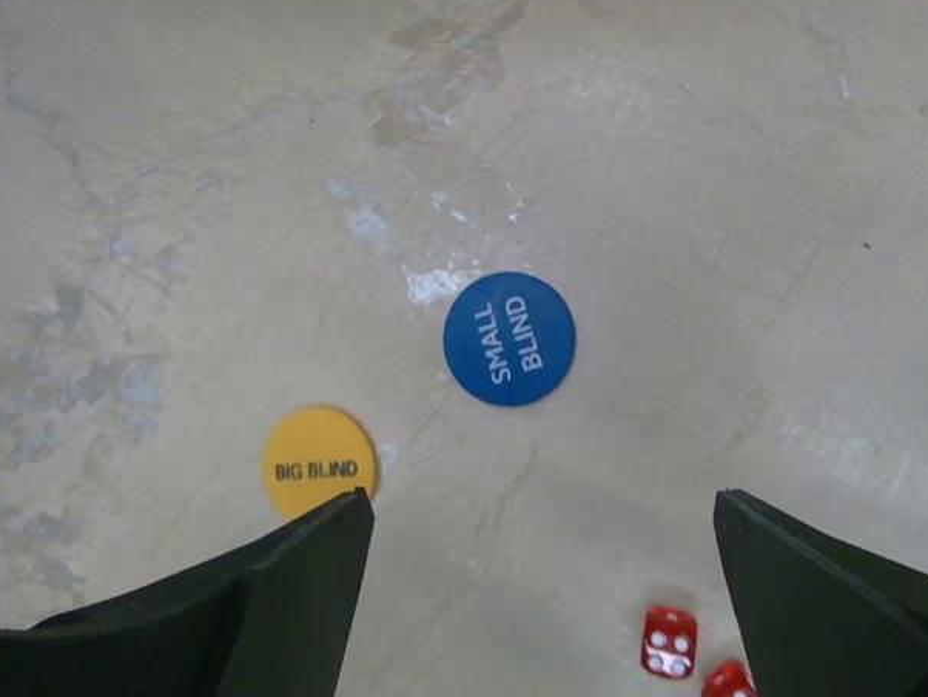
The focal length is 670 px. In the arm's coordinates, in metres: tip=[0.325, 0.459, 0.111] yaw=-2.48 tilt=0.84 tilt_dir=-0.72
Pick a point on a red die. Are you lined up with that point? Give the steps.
Red die: pixel (669, 623)
Going straight down, the gripper lands at: (598, 456)
Gap right in the picture ≈ 0.024 m
Gap up in the picture ≈ -0.053 m
Picture right, in the arm's axes = (cos(yaw), sin(yaw)) = (cos(-2.48), sin(-2.48)) = (-0.789, -0.614)
Picture up, in the arm's axes = (-sin(yaw), cos(yaw)) = (0.614, -0.789)
Move = gap right × picture right + gap up × picture up = 0.024 × (-0.789, -0.614) + (-0.053) × (0.614, -0.789) = (-0.051, 0.027) m
New position = tip + move = (0.325, 0.459) + (-0.051, 0.027) = (0.274, 0.486) m
Length of the move = √((-0.051)² + 0.027²) = 0.058 m
Lined up (within 0.02 m)? 0.058 ≥ 0.02, so no
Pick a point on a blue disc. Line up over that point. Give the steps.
Blue disc: pixel (511, 333)
Going straight down, the gripper lands at: (598, 456)
Gap right in the picture ≈ -0.030 m
Gap up in the picture ≈ 0.044 m
Picture right, in the arm's axes = (cos(yaw), sin(yaw)) = (cos(-2.48), sin(-2.48)) = (-0.789, -0.614)
Picture up, in the arm's axes = (-sin(yaw), cos(yaw)) = (0.614, -0.789)
Move = gap right × picture right + gap up × picture up = -0.030 × (-0.789, -0.614) + 0.044 × (0.614, -0.789) = (0.051, -0.016) m
New position = tip + move = (0.325, 0.459) + (0.051, -0.016) = (0.376, 0.443) m
Length of the move = √(0.051² + (-0.016)²) = 0.053 m
Lined up to begin with (within 0.02 m)? 0.053 ≥ 0.02, so no
